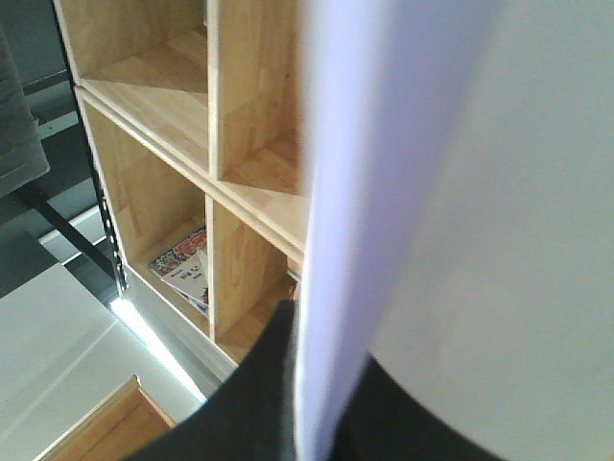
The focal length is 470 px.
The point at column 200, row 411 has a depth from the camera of 6.7 centimetres.
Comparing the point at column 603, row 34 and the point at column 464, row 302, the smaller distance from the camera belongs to the point at column 603, row 34.
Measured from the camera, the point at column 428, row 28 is 17.7 centimetres away.
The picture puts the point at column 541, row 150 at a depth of 34.6 centimetres.
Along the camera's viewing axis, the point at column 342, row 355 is 8.8 centimetres out.
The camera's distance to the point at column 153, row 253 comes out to 136.6 centimetres.
